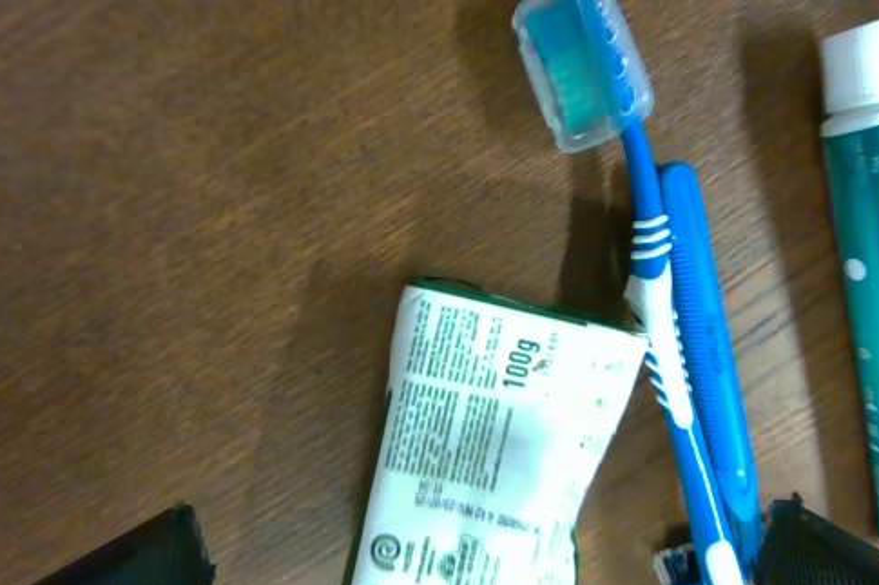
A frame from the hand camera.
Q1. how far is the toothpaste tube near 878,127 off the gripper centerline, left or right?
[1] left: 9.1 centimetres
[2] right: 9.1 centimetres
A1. 2

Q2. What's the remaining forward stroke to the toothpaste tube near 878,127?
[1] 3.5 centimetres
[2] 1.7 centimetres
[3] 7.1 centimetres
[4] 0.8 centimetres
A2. 3

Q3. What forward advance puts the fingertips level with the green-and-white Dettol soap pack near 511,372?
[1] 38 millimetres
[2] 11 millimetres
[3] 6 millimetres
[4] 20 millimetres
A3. 1

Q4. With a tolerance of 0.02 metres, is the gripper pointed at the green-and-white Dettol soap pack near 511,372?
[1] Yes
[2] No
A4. 1

